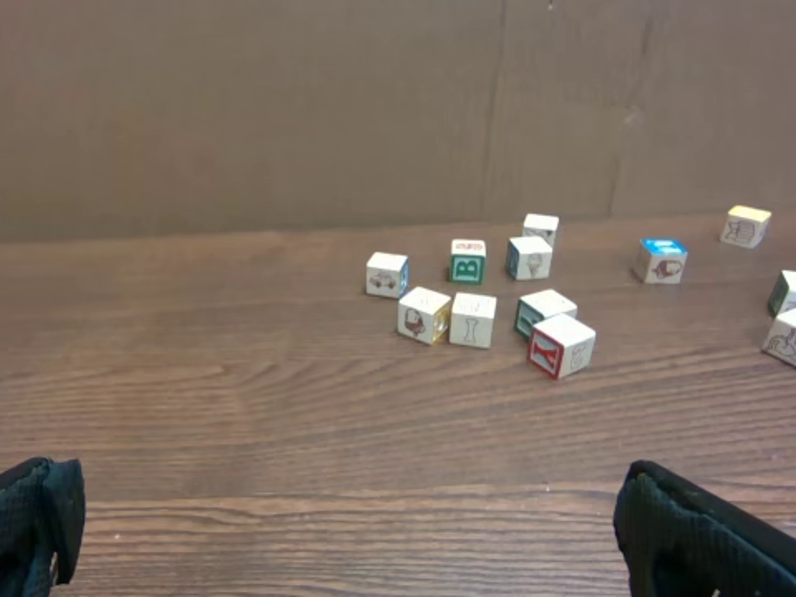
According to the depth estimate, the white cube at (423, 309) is 40.3 cm from the camera.
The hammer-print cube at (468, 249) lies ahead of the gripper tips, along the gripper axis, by 38.0 cm.
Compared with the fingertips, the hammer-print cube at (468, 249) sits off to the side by 12.5 cm right.
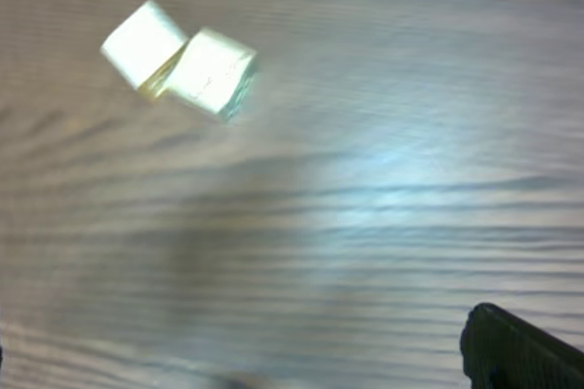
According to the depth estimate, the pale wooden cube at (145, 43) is 22.7 cm from the camera.
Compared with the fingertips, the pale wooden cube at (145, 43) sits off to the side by 4.8 cm left.
